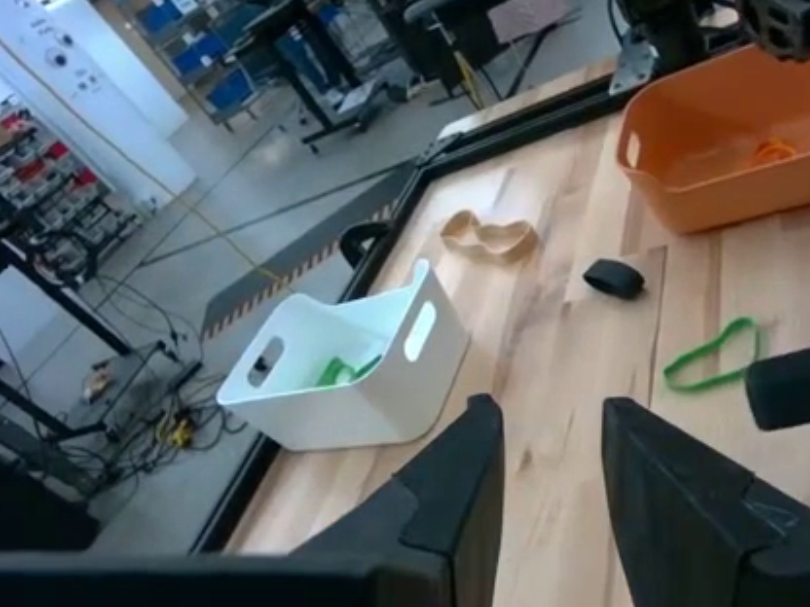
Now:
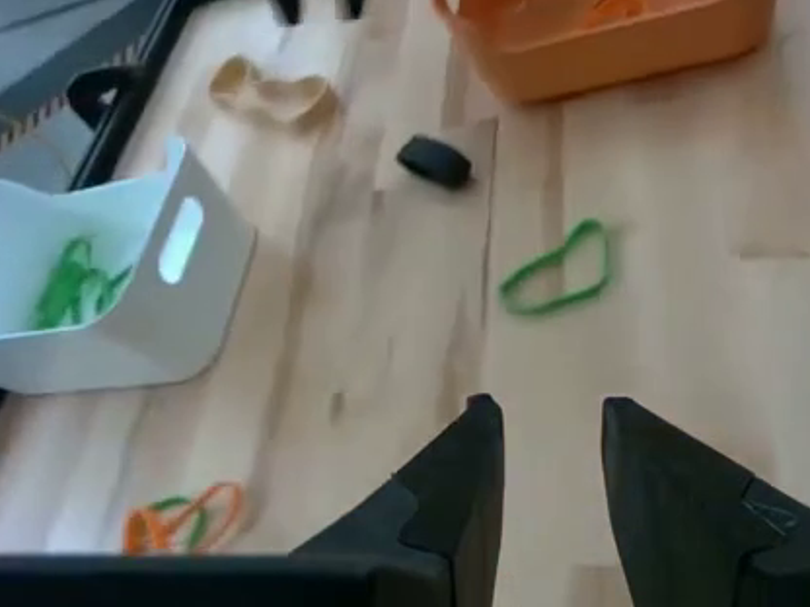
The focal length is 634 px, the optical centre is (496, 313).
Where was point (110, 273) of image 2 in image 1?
[358, 366]
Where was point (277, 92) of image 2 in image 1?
[491, 234]
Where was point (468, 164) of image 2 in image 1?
[642, 279]
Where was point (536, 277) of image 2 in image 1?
[695, 361]
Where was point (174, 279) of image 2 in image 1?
[413, 358]
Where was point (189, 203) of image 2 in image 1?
[428, 306]
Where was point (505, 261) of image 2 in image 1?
[669, 351]
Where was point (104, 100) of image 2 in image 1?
[363, 246]
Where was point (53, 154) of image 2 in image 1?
hidden
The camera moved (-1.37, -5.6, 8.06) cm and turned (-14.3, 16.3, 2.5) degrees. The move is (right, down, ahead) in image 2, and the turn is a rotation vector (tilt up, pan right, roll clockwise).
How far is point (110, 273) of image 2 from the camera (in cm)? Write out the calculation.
In image 1: (358, 366)
Lens distortion: small
With the camera's turn undone = (358, 366) rotated by (14.3, -16.3, -2.5) degrees = (146, 214)
Parallax in y = 214 - 273 = -59 px
Pixels from centre = 214 - 313 = -99 px
Depth = (focal length * move down - pixels from centre * move ahead) / parallax = (634 * (-5.6) - (-99) * 8.06) / (-59) = (-3550.4 - (-797.94)) / (-59) = -2752.46 / (-59) = 46.7 cm
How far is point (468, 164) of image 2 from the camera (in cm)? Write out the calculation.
In image 1: (642, 279)
Lens distortion: small
With the camera's turn undone = (642, 279) rotated by (14.3, -16.3, -2.5) degrees = (455, 114)
Parallax in y = 114 - 164 = -50 px
Pixels from centre = 114 - 313 = -199 px
Depth = (focal length * move down - pixels from centre * move ahead) / parallax = (634 * (-5.6) - (-199) * 8.06) / (-50) = (-3550.4 - (-1603.94)) / (-50) = -1946.46 / (-50) = 38.9 cm
